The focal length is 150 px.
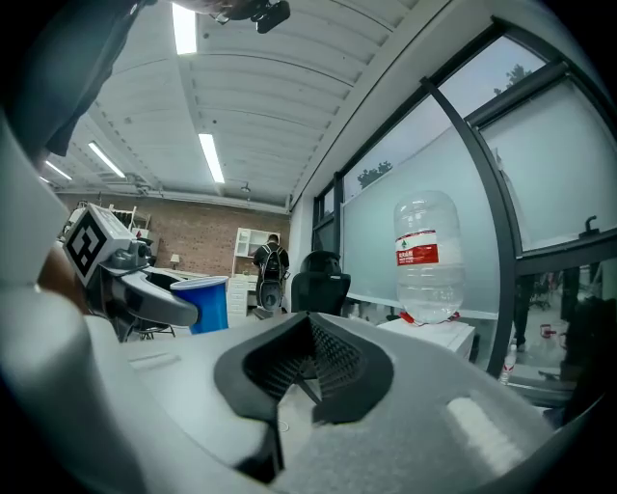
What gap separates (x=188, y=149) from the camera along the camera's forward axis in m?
1.69

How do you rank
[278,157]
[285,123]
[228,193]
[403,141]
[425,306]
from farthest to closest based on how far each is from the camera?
1. [228,193]
2. [278,157]
3. [285,123]
4. [403,141]
5. [425,306]

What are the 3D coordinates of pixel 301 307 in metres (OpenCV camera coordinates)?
(-0.042, 0.352, 0.770)

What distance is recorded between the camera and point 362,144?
1.53 meters

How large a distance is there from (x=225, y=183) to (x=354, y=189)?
266.7 cm

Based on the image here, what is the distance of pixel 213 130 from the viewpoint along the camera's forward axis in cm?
151.2

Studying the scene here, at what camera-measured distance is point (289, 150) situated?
6.599ft

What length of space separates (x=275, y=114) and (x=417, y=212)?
6.315 feet

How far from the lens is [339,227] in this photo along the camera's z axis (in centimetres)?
193.5

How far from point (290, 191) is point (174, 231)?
282.3cm

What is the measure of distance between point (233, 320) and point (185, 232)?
2241 millimetres

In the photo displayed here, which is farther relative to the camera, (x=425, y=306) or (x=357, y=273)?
(x=357, y=273)

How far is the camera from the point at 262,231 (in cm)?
327.6

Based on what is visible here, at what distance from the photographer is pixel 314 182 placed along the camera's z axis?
2419 millimetres

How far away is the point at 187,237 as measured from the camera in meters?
2.70

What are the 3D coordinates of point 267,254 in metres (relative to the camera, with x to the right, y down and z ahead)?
(-0.596, 0.149, 2.053)

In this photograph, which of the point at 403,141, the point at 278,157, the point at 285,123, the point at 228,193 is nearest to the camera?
the point at 403,141

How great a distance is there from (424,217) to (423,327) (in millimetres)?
342

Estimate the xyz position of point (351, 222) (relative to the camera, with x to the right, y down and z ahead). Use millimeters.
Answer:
(529, -268, 1760)

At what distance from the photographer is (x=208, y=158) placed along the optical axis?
1653 millimetres

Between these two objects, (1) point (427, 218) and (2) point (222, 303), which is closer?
(2) point (222, 303)

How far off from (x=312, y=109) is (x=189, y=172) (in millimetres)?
2544

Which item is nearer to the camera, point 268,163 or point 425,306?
point 425,306
